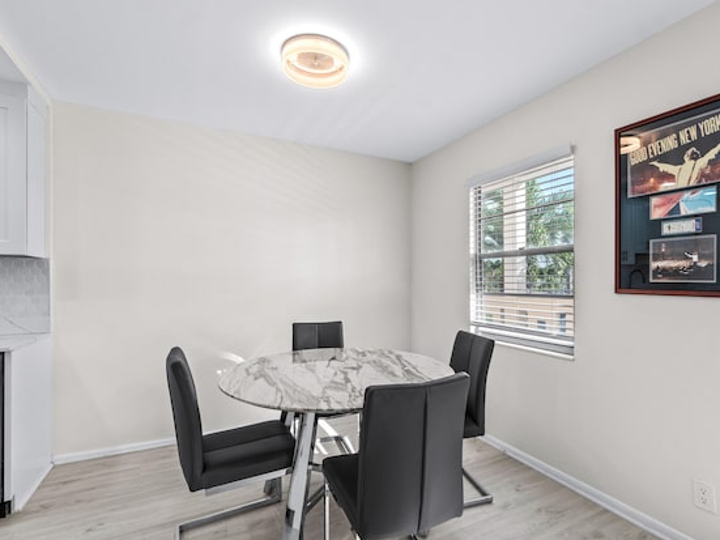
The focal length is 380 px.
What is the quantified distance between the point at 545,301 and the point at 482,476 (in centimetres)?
123

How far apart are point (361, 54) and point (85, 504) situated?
2.98 metres

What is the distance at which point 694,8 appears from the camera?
1682 millimetres

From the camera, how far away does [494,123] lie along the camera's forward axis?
2945 millimetres

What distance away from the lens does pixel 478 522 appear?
1998 millimetres

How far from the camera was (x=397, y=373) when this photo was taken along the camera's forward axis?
6.70 ft

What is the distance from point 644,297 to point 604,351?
0.38 metres

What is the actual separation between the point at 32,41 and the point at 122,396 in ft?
7.55

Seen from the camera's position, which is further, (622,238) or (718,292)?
(622,238)

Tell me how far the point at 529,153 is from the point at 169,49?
7.55 ft

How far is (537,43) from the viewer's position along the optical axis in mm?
1980

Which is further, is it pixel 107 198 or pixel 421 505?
pixel 107 198

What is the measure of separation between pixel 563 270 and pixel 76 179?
3433 mm

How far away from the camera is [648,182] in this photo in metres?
1.90

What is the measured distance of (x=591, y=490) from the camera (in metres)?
2.16

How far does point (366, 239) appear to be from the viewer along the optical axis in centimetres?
386

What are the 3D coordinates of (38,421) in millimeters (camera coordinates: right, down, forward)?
(-2001, 948, 2521)

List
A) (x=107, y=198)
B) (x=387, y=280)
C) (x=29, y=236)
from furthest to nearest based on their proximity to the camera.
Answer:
(x=387, y=280)
(x=107, y=198)
(x=29, y=236)

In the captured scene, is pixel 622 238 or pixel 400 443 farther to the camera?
pixel 622 238

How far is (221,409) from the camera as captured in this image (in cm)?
324

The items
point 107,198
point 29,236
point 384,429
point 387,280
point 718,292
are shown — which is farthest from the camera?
point 387,280

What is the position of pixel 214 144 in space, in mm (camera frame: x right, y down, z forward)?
(-1185, -1033, 3235)

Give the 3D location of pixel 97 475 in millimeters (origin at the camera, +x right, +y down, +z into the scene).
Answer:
(-1709, 1342, 2618)
